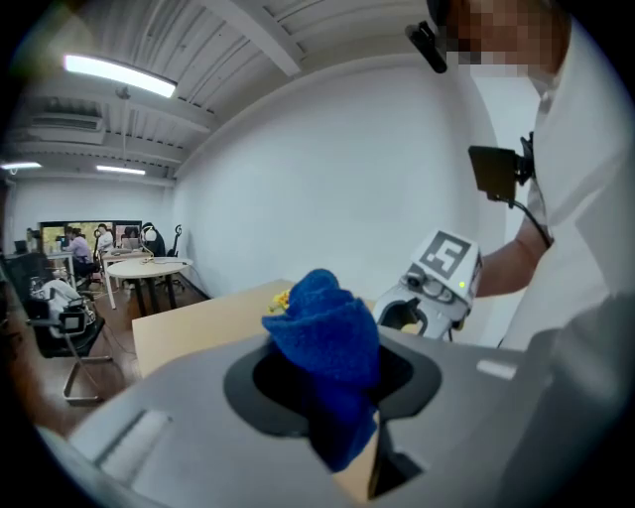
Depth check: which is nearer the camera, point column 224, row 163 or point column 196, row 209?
point column 224, row 163

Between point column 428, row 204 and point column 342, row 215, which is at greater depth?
point column 342, row 215

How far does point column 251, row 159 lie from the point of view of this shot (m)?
1.246

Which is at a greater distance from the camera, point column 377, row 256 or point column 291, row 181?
point column 291, row 181

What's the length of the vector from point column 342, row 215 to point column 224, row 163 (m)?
1.649

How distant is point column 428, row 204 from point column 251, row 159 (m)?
1.511

